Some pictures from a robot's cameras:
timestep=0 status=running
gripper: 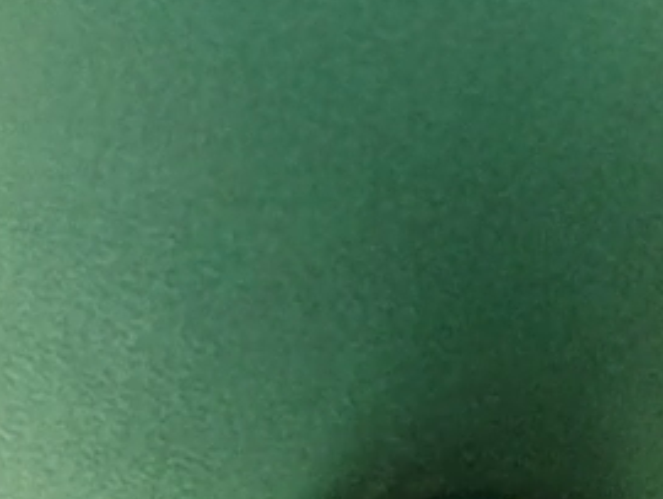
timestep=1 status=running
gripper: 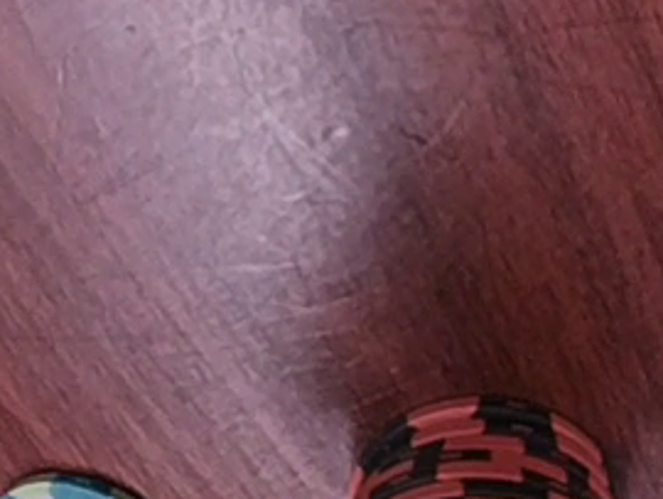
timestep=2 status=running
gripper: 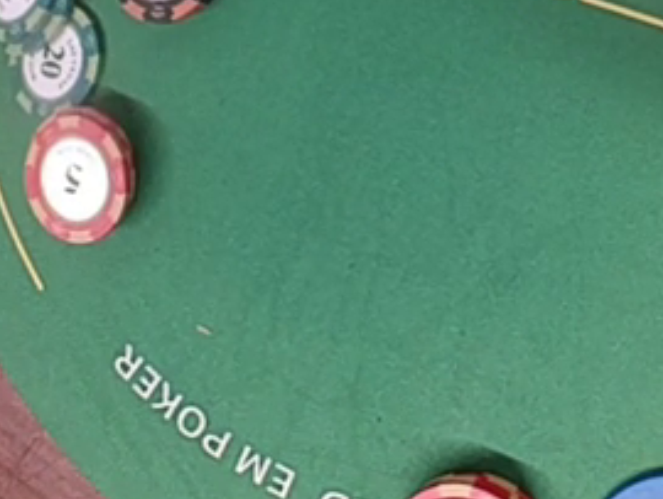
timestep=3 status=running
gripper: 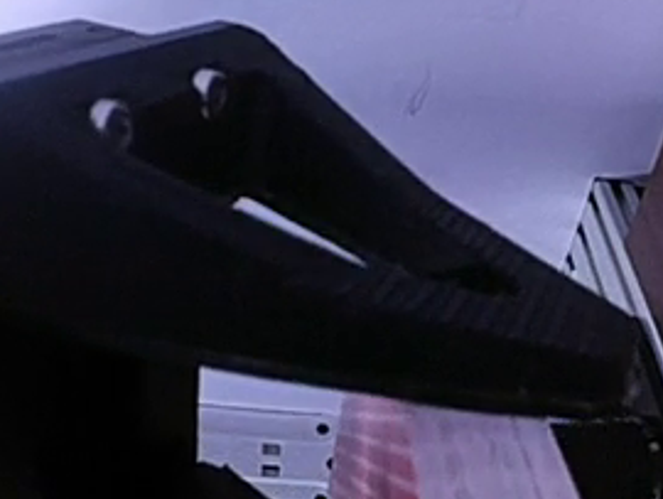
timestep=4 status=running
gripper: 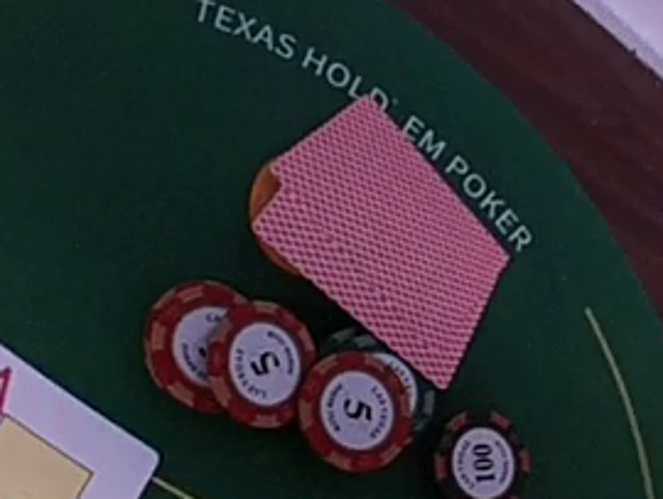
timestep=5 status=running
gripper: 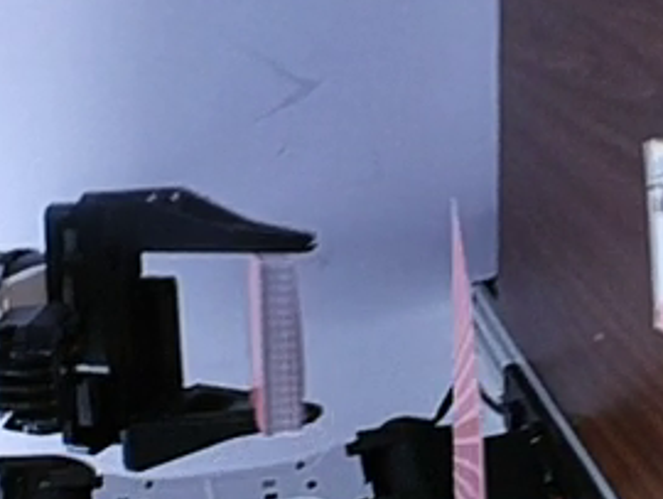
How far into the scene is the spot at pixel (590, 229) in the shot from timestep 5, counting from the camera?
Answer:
497 mm
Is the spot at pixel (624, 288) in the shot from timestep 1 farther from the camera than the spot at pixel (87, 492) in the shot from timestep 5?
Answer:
no
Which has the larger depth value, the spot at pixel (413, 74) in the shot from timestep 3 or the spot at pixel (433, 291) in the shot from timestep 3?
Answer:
the spot at pixel (413, 74) in the shot from timestep 3
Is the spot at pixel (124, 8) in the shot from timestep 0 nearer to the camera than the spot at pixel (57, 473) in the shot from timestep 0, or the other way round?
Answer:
the spot at pixel (124, 8) in the shot from timestep 0
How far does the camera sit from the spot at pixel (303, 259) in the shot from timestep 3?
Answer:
81 mm
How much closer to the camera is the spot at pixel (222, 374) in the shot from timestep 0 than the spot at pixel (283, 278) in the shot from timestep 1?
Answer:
22 mm
